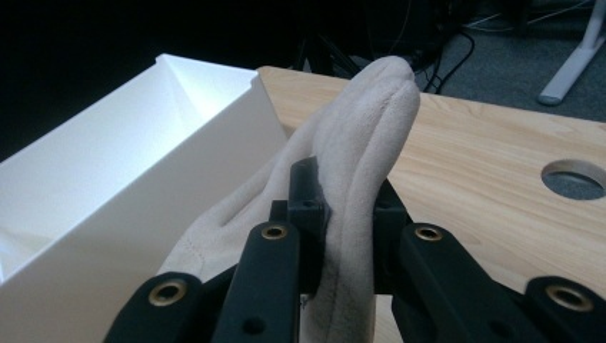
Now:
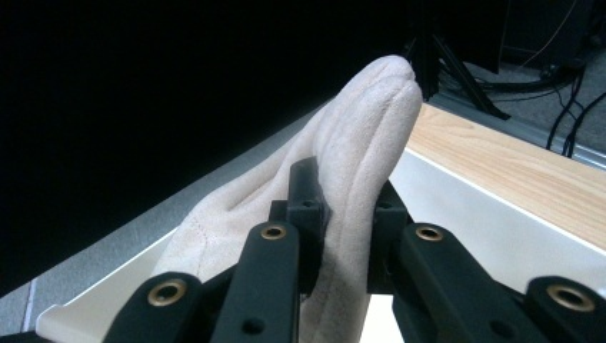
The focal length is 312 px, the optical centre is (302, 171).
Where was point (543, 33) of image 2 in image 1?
[401, 24]
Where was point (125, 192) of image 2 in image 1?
hidden
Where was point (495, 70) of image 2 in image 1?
[371, 58]
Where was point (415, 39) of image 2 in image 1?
[304, 39]
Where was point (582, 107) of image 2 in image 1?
[440, 80]
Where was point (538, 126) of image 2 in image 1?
hidden
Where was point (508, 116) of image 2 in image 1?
hidden
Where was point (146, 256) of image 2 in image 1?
[22, 156]
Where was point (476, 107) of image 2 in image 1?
hidden
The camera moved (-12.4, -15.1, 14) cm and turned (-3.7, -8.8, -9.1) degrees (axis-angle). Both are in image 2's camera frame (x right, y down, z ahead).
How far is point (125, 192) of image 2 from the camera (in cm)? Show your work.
Match in image 1: hidden, so can't triangulate
Estimated depth ≈ 83.7 cm
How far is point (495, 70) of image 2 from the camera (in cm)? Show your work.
Match in image 1: (371, 58)
Lens distortion: small
Without the rotation = (371, 58) rotated by (3.7, 8.8, 9.1) degrees = (446, 45)
Shift in x = 446 − 495 = -49 px
Pixels from centre = 446 − 302 = 144 px
Depth = (focal length × move right − pixels from centre × move ahead) / shift = (312 × (-12.4) − 144 × 14) / (-49) = (-3868.8 − 2016) / (-49) = -5884.8 / (-49) = 120.1 cm
